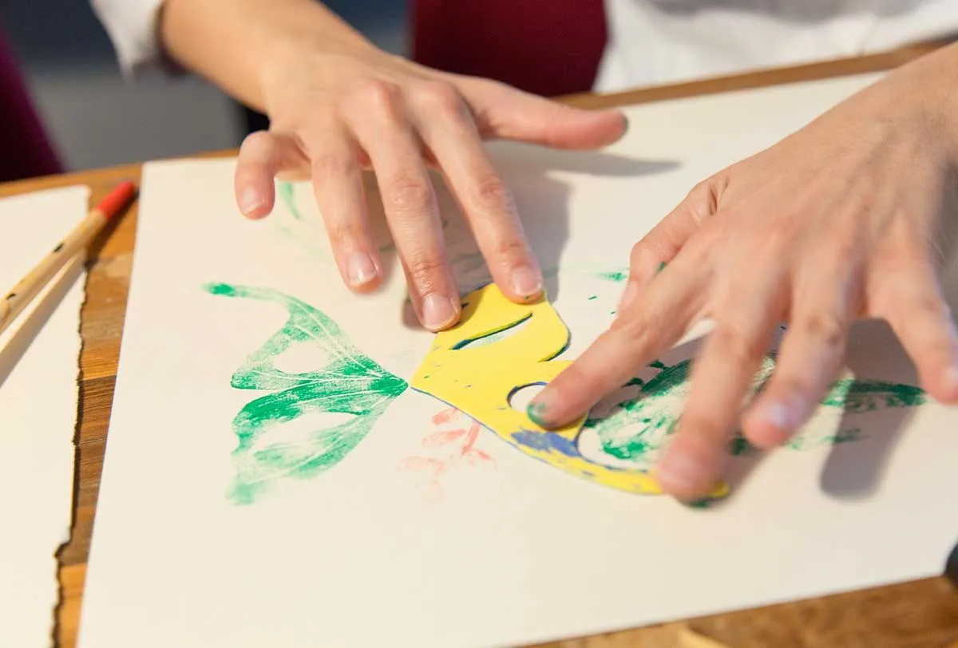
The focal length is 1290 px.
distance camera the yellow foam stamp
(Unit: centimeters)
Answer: about 44 cm
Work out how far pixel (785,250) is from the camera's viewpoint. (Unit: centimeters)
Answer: about 41 cm
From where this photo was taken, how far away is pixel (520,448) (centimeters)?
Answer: about 41 cm
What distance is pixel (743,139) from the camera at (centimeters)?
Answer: about 53 cm
